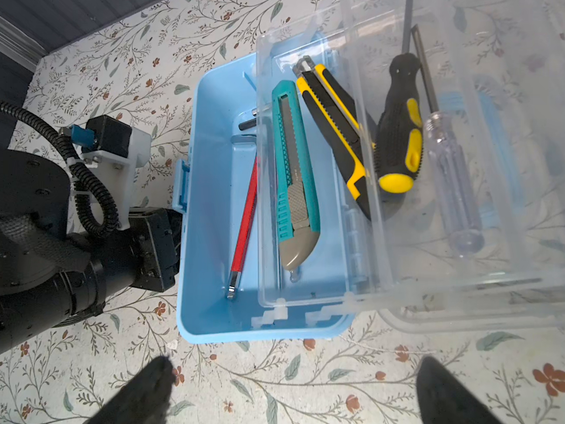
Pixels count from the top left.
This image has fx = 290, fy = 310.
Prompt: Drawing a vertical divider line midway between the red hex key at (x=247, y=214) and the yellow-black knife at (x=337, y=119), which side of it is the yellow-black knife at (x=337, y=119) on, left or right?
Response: right

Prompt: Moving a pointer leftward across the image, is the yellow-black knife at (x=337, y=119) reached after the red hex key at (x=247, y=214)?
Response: no

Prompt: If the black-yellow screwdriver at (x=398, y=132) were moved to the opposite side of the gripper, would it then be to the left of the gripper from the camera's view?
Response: yes

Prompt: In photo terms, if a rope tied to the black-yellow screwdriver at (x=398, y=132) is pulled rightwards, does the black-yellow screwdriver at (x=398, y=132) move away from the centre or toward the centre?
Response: away from the centre

